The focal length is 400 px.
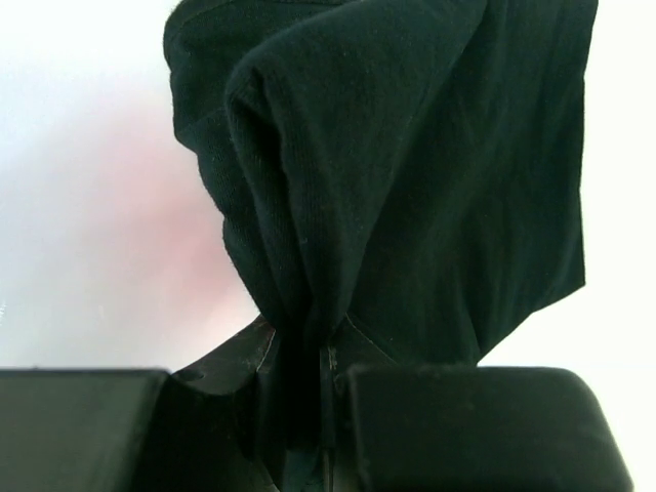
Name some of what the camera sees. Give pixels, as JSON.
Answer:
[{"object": "black t-shirt", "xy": [410, 174]}]

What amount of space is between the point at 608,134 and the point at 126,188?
37.6cm

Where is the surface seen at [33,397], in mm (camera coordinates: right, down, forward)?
(-23, 12, 32)

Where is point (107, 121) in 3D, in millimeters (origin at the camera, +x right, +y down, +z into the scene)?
(-182, -111, 335)

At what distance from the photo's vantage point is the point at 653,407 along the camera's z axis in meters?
0.32

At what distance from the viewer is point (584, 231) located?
30.3 centimetres

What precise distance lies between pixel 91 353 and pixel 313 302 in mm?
257

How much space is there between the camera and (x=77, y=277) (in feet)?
0.96

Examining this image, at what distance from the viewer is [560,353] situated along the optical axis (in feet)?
1.10

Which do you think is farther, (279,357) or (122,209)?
(122,209)

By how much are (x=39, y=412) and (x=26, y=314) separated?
0.963 feet

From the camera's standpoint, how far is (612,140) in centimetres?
28.0

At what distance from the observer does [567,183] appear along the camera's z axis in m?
0.28

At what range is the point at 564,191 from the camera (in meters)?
0.29

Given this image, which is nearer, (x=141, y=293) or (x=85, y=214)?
(x=85, y=214)

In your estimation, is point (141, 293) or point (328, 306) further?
point (141, 293)

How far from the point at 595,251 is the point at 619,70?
0.13 m

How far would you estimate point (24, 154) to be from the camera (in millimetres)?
277
